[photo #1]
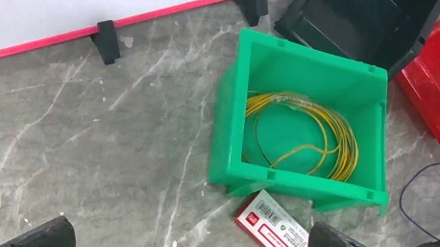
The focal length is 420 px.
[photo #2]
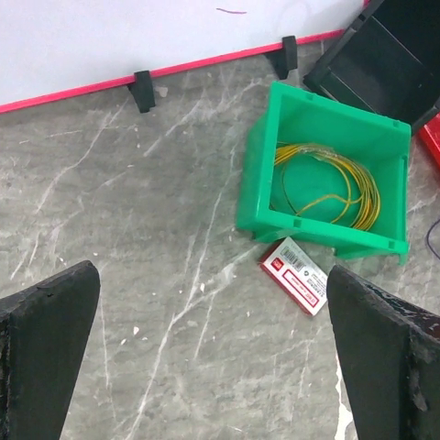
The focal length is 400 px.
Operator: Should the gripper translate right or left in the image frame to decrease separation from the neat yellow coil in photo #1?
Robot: right
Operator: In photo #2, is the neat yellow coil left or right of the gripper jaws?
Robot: right
